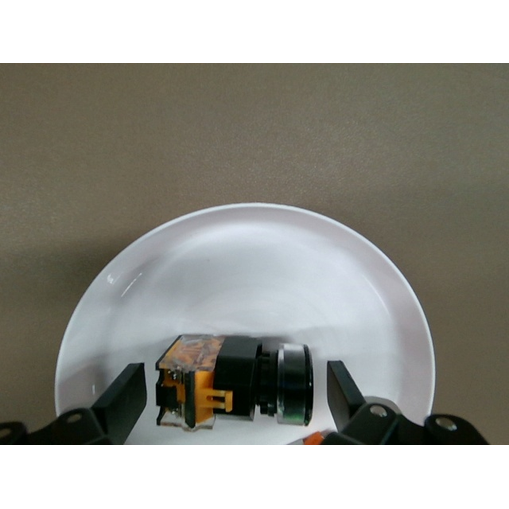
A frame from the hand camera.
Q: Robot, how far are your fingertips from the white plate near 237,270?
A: 53mm.
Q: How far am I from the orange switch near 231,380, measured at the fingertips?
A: 35mm.
